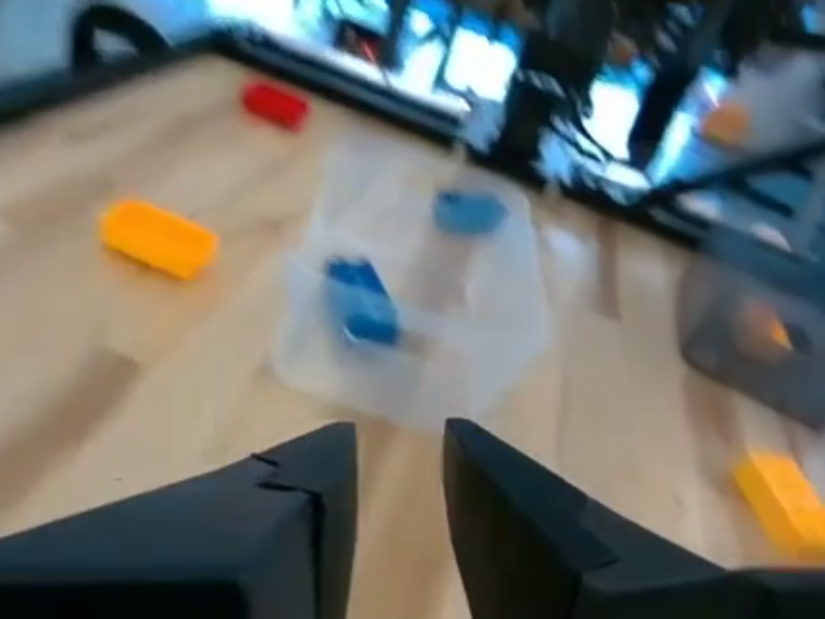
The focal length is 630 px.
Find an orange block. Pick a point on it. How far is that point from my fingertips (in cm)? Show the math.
Where the fingertips would meet: pixel (400, 449), depth ≈ 11.0 cm
Orange block: pixel (150, 235), depth ≈ 38.9 cm
Forward = object depth - fingertip depth = 38.9 - 11.0 = 27.9 cm
Right of the fingertips ≈ -13.0 cm
Down from the fingertips ≈ -8.5 cm
Straight-line distance = sqrt(forward^2 + right^2 + down^2) = sqrt(27.9^2 + (-13.0)^2 + (-8.5)^2) = 31.9 cm
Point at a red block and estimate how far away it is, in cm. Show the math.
Location: (270, 102)
Edge pixels: (244, 90), (305, 118)
Span in the image = sqrt((305 - 244)^2 + (118 - 90)^2) = 67 px
Real span ≈ 6.9 cm
Distance = focal length * real span / span in the image = 630 * 6.9 / 67 = 64.9 cm
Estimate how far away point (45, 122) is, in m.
0.50
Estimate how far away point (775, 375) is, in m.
0.46
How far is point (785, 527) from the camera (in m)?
0.36
